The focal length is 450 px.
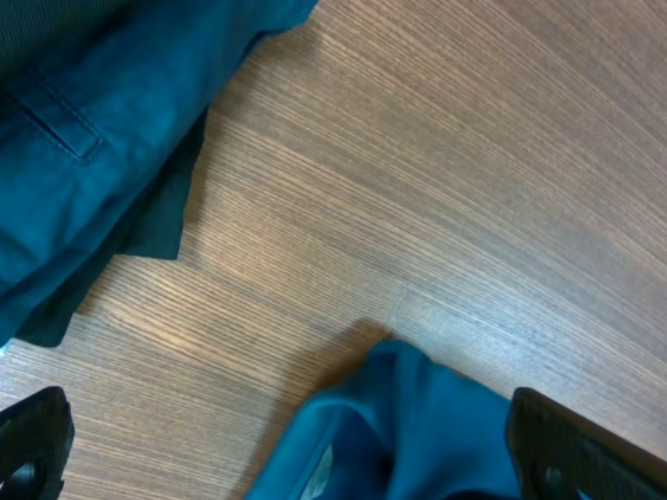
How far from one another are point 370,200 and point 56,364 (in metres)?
0.207

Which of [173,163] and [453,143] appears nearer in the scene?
[173,163]

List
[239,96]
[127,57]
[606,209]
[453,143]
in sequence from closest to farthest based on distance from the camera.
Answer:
[127,57], [239,96], [453,143], [606,209]

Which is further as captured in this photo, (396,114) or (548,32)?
(548,32)

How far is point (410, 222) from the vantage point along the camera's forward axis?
297 millimetres

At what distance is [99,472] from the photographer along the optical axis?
0.839 feet

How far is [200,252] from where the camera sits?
0.255 metres

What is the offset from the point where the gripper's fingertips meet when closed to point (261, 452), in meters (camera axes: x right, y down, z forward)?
(-0.037, 0.098, 0.195)

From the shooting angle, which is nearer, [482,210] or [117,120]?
[117,120]

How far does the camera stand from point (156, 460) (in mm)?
266

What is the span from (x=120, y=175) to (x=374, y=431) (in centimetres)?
22.2

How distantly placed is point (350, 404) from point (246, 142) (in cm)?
16.8

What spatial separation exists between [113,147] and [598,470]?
0.571 ft

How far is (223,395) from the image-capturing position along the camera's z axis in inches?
10.78

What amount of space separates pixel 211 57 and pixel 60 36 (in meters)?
0.057

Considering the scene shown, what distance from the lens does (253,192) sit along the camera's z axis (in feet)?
0.851

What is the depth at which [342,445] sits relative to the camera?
0.967 ft

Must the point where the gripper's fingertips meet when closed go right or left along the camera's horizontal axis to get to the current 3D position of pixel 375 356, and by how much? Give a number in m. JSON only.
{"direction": "right", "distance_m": 0.037}

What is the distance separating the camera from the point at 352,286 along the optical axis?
0.955 feet

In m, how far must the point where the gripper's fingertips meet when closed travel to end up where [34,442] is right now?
0.048

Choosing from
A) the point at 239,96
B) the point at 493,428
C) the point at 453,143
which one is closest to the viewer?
the point at 239,96

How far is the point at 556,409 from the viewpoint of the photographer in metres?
0.084

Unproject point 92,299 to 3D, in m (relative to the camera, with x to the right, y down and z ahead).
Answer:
(-0.134, 0.027, 0.239)

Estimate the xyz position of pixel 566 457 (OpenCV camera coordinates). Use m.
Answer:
(0.039, 0.035, 0.080)

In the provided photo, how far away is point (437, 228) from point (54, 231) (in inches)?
8.83

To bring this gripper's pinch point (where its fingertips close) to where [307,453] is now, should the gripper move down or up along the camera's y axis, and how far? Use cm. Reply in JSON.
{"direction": "down", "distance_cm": 9.5}

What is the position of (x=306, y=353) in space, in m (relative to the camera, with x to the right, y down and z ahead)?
(-0.018, 0.066, 0.288)
